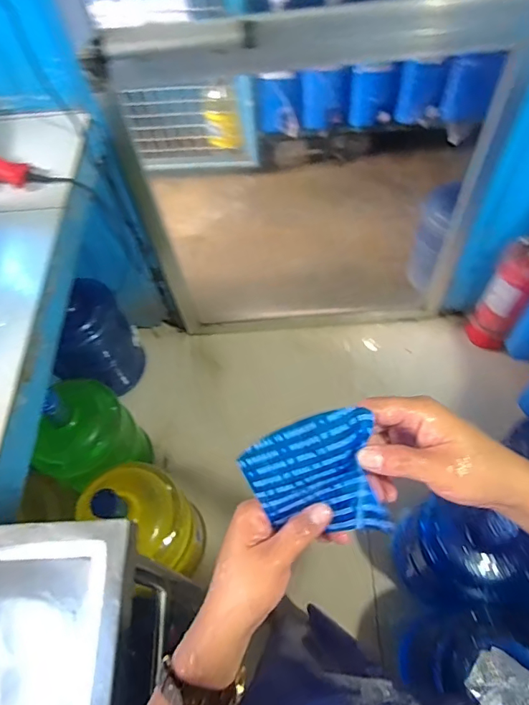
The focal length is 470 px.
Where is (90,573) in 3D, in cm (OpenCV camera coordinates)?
(-19.3, 24.5, 52.6)

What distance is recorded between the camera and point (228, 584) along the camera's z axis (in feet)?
1.080

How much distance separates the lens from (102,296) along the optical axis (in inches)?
53.40

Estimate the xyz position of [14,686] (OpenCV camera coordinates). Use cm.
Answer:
(-25.8, 34.4, 48.9)

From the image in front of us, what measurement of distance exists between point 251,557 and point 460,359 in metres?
1.335

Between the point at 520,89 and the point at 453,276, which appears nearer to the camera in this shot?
the point at 520,89

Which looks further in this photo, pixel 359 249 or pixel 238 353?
pixel 359 249

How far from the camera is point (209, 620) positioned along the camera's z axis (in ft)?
1.075

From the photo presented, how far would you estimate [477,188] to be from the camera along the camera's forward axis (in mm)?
1189

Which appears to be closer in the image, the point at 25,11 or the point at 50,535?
the point at 50,535

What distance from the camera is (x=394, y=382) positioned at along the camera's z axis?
158.3 centimetres

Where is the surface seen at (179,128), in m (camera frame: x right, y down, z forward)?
(-0.359, -0.946, 2.001)

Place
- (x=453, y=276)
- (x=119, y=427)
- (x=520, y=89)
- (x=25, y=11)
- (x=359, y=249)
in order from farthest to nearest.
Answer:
(x=359, y=249) → (x=453, y=276) → (x=119, y=427) → (x=520, y=89) → (x=25, y=11)

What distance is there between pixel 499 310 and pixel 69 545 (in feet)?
4.310

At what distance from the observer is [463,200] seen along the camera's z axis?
122.6 cm

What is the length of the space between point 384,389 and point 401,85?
117.0 centimetres

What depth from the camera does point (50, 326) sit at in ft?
2.678

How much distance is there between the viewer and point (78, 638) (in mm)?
497

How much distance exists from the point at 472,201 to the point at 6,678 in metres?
1.311

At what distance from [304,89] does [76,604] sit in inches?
74.51

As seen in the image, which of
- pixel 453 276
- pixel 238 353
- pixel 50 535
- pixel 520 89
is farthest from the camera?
pixel 238 353

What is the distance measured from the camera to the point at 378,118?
193.9cm

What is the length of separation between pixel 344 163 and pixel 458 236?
0.926 meters
